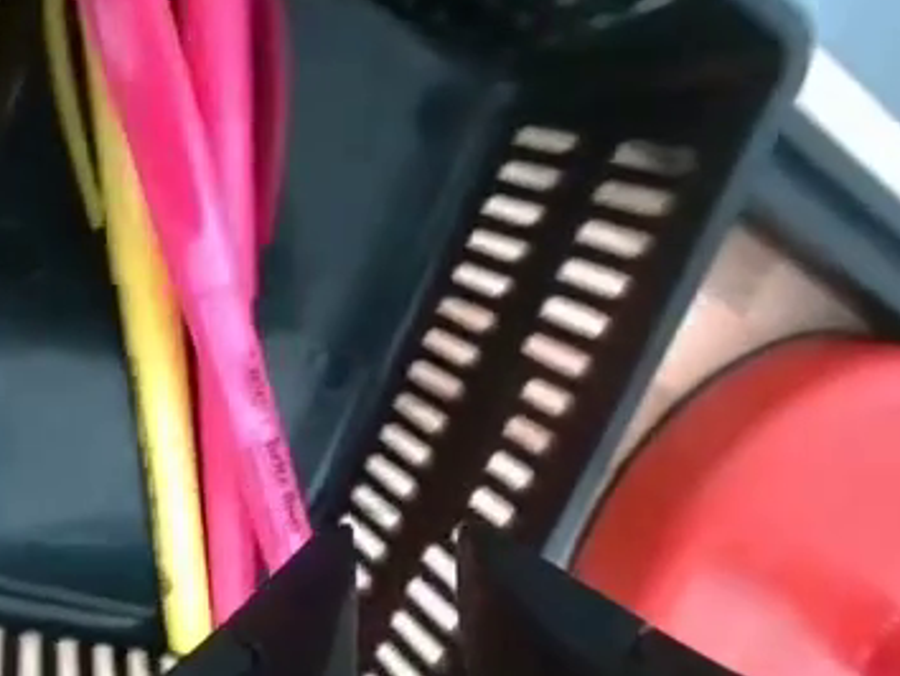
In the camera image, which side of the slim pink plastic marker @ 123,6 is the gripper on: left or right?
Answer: Right
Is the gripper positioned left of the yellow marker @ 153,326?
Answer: No
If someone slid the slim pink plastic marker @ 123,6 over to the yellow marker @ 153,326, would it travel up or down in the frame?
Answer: Down
